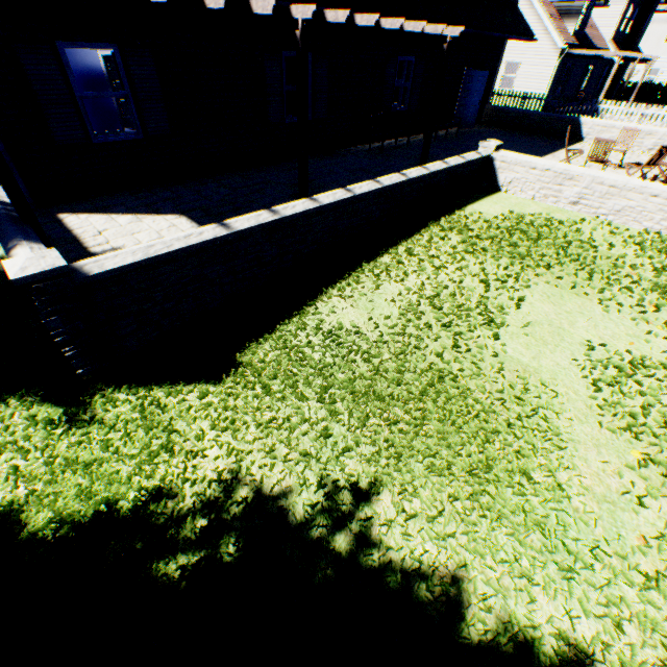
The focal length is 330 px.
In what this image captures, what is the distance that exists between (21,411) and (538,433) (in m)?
6.00

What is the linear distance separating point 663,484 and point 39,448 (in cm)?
641

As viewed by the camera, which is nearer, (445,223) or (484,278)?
(484,278)

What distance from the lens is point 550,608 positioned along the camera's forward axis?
262cm

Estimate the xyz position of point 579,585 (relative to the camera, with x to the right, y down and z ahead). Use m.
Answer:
(1.98, 2.02, 2.68)

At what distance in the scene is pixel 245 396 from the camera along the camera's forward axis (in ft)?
13.2

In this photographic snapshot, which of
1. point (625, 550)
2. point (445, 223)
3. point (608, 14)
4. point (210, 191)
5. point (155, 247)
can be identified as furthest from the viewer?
point (608, 14)

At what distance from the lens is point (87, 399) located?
4027 millimetres

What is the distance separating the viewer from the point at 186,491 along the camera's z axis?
3326 mm

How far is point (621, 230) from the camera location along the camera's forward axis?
7.09m

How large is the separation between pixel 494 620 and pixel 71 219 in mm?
8491

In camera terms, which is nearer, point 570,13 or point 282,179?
point 282,179

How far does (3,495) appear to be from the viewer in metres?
3.37

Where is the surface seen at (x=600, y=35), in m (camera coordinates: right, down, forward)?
(19.91, -22.17, 24.84)

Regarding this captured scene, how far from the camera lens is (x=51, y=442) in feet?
12.1

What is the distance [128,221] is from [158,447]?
4825 millimetres

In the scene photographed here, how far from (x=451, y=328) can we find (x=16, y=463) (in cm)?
545

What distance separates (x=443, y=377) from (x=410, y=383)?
0.43 metres

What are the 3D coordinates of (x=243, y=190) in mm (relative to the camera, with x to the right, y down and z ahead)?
(-2165, -3441, 8008)

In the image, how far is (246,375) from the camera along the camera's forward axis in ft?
14.0

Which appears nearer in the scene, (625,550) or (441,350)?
(625,550)

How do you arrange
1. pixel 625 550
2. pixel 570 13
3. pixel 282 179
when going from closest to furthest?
pixel 625 550
pixel 282 179
pixel 570 13

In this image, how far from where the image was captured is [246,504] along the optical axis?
3.21 meters
